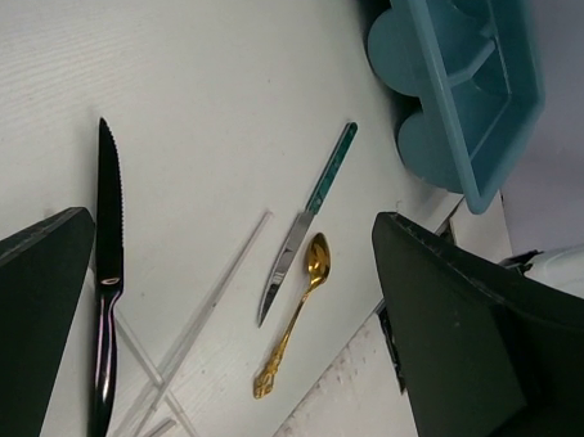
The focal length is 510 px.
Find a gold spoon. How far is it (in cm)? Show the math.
Pixel: (318, 257)
Edge pixels: (263, 397), (326, 242)
Span in pixels = √((326 - 263)² + (397 - 242)²) = 167 px
True span ≈ 15.3 cm
Depth = focal length × true span / span in pixels = 510 × 15.3 / 167 = 46.7 cm
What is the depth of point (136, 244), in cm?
35.6
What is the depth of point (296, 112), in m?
0.479
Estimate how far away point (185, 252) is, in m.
0.386
